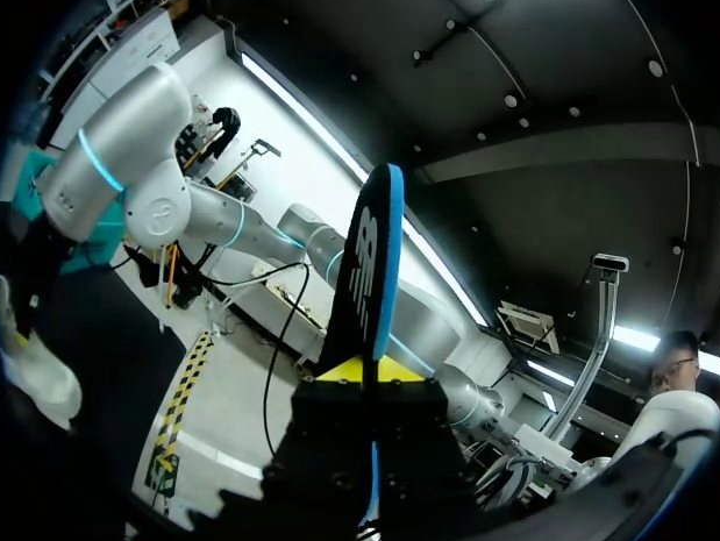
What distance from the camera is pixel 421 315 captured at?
355 mm

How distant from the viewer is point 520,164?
5.310ft

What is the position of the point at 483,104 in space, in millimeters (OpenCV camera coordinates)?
(1112, -1522, 1647)

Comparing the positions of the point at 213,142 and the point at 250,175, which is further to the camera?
the point at 250,175

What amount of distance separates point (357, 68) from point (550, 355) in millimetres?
5670

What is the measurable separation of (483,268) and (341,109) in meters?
3.252

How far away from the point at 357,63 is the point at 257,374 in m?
3.790

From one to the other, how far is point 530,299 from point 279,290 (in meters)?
3.817

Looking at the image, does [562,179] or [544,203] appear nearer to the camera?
[562,179]

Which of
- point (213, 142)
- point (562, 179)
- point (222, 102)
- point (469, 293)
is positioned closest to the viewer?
point (562, 179)

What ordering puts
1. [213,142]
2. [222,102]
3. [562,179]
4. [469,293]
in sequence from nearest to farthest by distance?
[562,179]
[213,142]
[222,102]
[469,293]

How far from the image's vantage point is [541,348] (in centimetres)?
345.7

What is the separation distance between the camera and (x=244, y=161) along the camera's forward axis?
201.9cm

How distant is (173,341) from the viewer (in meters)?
0.566

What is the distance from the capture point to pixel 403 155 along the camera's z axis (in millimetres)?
2997

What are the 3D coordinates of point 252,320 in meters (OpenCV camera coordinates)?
(-1.447, 0.674, 3.046)

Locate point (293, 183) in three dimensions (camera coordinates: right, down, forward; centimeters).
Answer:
(-84.8, -110.5, 290.5)

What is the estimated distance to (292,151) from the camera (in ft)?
9.361

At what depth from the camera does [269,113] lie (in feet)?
8.797

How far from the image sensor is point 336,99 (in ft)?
8.606

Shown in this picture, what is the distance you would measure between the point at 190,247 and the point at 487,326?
501.8 cm

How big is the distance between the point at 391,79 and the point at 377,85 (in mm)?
280
